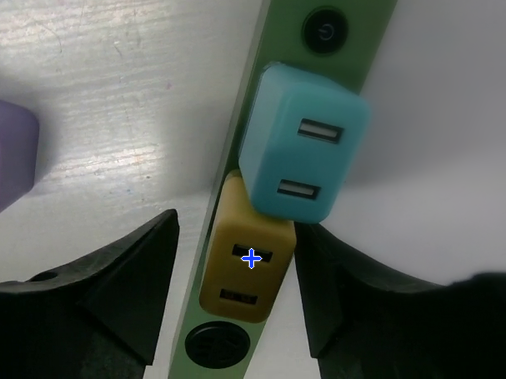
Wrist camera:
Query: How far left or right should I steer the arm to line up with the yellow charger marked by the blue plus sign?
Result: 0.8 cm to the right
